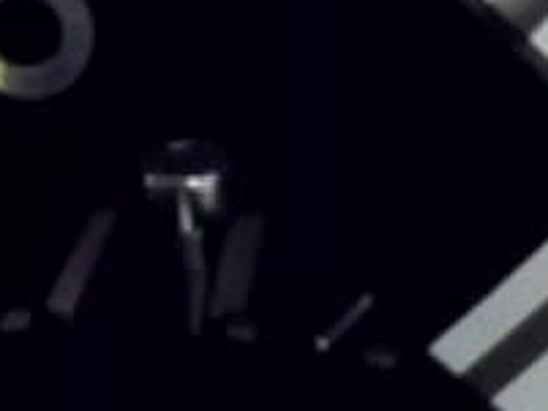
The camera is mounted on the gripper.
Query: whats closer to the camera the spot at (47, 58) or the spot at (456, 360)
Answer in a sentence.
Result: The nearer one is the spot at (47, 58).
Query: Measure the spot at (47, 58) to the spot at (200, 287), straight line. No need to be exact. Answer in a sentence.
Result: The distance is about 5 cm.
Query: From where the camera sits, does the spot at (64, 58) lie nearer than the spot at (511, 382)?
Result: Yep.
Query: Measure the straight-line distance from the spot at (456, 360) to the spot at (64, 58). No need to be exact. Tell me briefly.
Result: Somewhere around 10 cm.
Query: From the camera's viewpoint, is the spot at (200, 287) closer in than the spot at (492, 303)?
Result: Yep.
Query: Estimate how far from the lens the spot at (230, 338) is. No need to be exact. Answer in a sentence.
Result: It's about 14 cm away.
